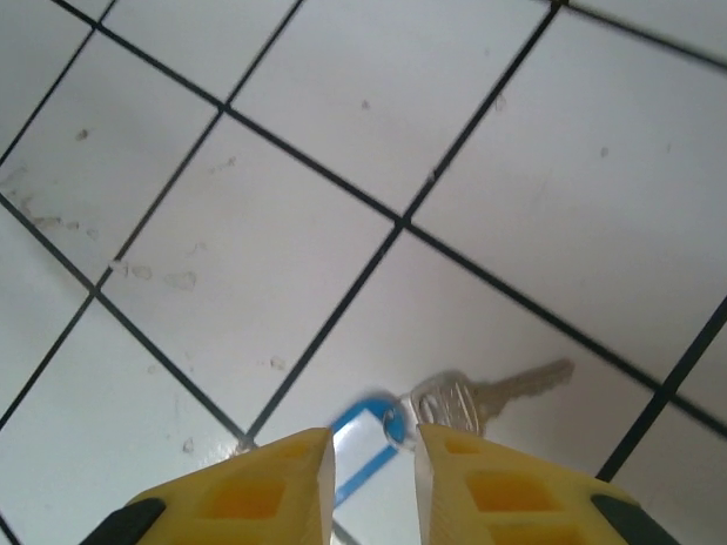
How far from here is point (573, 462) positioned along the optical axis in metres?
0.140

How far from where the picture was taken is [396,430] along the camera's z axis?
15.7 cm

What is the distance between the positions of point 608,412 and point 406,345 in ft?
0.217

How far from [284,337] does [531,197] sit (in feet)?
0.335

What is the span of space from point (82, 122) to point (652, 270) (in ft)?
0.837

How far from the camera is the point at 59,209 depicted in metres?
0.221

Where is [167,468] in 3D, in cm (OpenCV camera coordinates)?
(-7.6, 7.6, 17.8)

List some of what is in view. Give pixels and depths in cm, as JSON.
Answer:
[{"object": "key", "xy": [464, 402], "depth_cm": 15.3}]

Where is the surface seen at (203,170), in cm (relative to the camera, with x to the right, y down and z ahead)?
(-6.9, -4.4, 20.2)

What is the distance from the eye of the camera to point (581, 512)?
0.059m

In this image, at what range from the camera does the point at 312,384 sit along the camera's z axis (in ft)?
0.552

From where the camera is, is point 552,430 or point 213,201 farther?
point 213,201

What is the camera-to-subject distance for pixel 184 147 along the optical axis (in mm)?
207

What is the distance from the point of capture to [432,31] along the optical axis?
184 mm

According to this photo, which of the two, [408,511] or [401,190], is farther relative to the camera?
[401,190]

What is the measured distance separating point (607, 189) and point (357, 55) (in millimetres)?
110

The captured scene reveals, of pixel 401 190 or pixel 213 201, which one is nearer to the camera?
pixel 401 190

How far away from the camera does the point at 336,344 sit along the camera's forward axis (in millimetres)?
169
